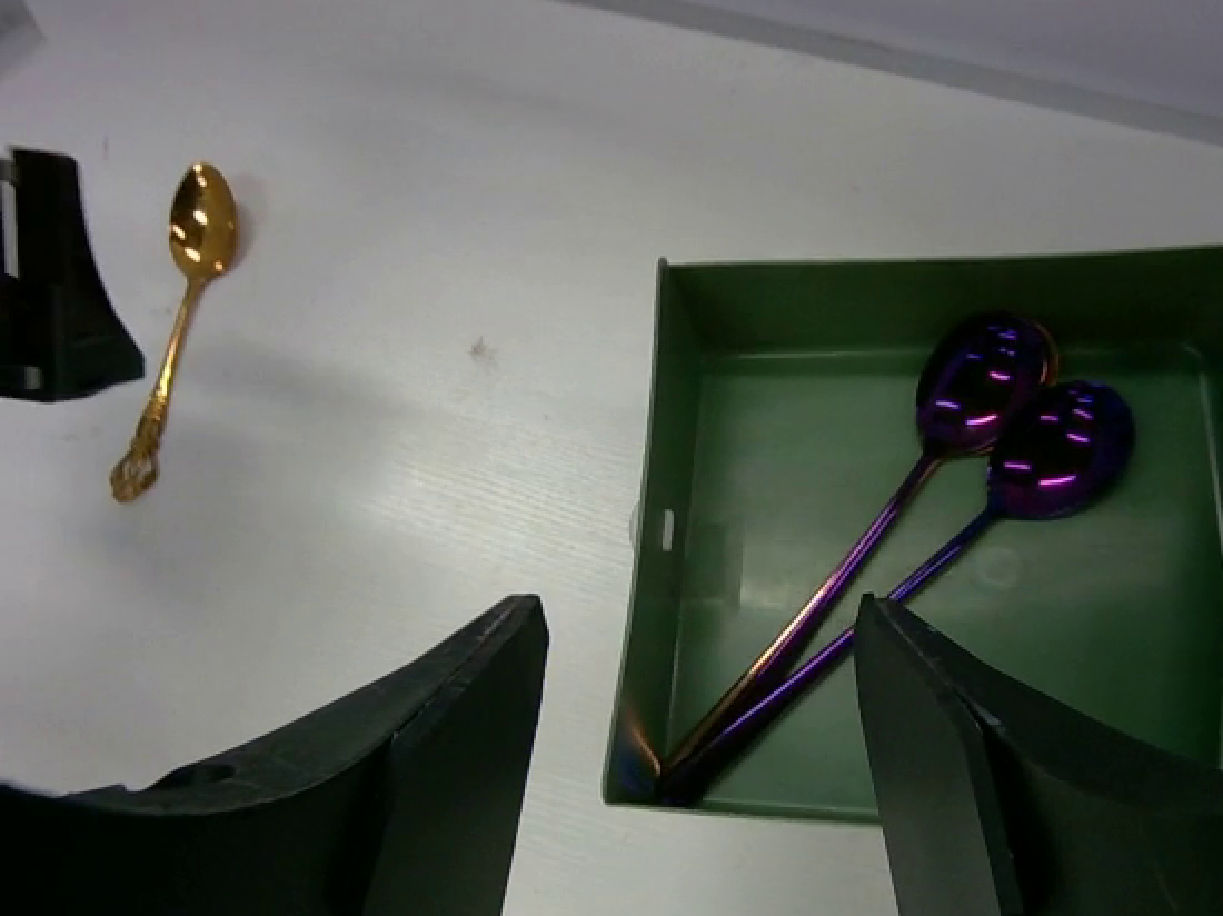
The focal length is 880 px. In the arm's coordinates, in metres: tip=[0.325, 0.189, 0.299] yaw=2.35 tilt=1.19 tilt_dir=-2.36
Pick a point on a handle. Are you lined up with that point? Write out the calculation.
Handle: at (681, 785)
Going straight down, the gripper lands at: (712, 708)
Gap right in the picture ≈ -0.010 m
Gap up in the picture ≈ -0.026 m
Picture right, in the arm's axes = (cos(yaw), sin(yaw)) = (cos(2.35), sin(2.35)) = (-0.703, 0.711)
Picture up, in the arm's axes = (-sin(yaw), cos(yaw)) = (-0.711, -0.703)
Move = gap right × picture right + gap up × picture up = -0.010 × (-0.703, 0.711) + (-0.026) × (-0.711, -0.703) = (0.026, 0.011) m
New position = tip + move = (0.325, 0.189) + (0.026, 0.011) = (0.351, 0.200) m
Distance to move = √(0.026² + 0.011²) = 0.028 m
Lined up (within 0.02 m)? 0.028 ≥ 0.02, so no
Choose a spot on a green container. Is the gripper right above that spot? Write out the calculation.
Green container: at (770, 363)
Going straight down, the gripper lands at: (712, 708)
Gap right in the picture ≈ 0.025 m
Gap up in the picture ≈ 0.138 m
Picture right, in the arm's axes = (cos(yaw), sin(yaw)) = (cos(2.35), sin(2.35)) = (-0.703, 0.711)
Picture up, in the arm's axes = (-sin(yaw), cos(yaw)) = (-0.711, -0.703)
Move = gap right × picture right + gap up × picture up = 0.025 × (-0.703, 0.711) + 0.138 × (-0.711, -0.703) = (-0.116, -0.079) m
New position = tip + move = (0.325, 0.189) + (-0.116, -0.079) = (0.209, 0.110) m
Distance to move = √((-0.116)² + (-0.079)²) = 0.140 m
Lined up (within 0.02 m)? 0.140 ≥ 0.02, so no
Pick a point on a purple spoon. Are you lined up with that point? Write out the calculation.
Purple spoon: at (1066, 450)
Going straight down, the gripper lands at: (712, 708)
Gap right in the picture ≈ 0.123 m
Gap up in the picture ≈ 0.083 m
Picture right, in the arm's axes = (cos(yaw), sin(yaw)) = (cos(2.35), sin(2.35)) = (-0.703, 0.711)
Picture up, in the arm's axes = (-sin(yaw), cos(yaw)) = (-0.711, -0.703)
Move = gap right × picture right + gap up × picture up = 0.123 × (-0.703, 0.711) + 0.083 × (-0.711, -0.703) = (-0.145, 0.029) m
New position = tip + move = (0.325, 0.189) + (-0.145, 0.029) = (0.180, 0.218) m
Distance to move = √((-0.145)² + 0.029²) = 0.148 m
Lined up (within 0.02 m)? 0.148 ≥ 0.02, so no
